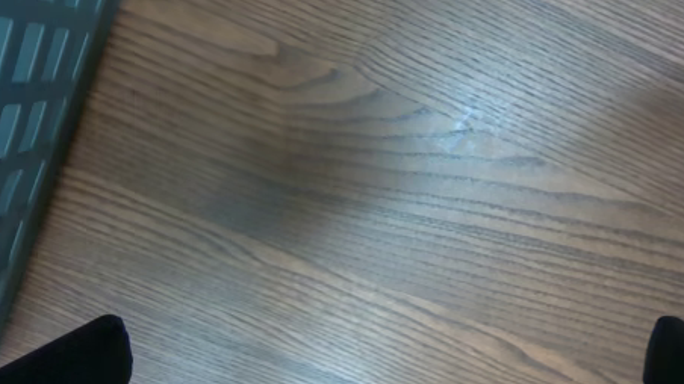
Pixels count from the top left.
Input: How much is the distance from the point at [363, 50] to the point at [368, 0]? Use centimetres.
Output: 3.0 centimetres
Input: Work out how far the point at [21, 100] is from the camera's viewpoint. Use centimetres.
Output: 22.6 centimetres
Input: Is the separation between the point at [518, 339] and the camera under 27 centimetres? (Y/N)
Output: N
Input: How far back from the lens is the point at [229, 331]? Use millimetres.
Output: 343 millimetres
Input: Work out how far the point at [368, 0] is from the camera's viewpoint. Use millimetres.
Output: 299 millimetres
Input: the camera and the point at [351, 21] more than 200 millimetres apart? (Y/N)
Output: Y
